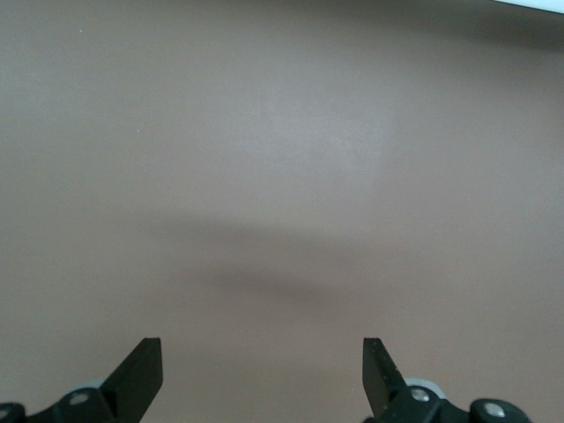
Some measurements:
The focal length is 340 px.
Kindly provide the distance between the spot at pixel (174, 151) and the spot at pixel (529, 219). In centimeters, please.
57.3 centimetres
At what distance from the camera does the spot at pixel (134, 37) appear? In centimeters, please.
51.0 centimetres
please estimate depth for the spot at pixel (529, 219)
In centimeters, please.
54.1 centimetres
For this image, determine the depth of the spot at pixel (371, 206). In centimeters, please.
54.0 centimetres
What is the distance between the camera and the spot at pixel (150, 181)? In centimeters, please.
53.8 centimetres
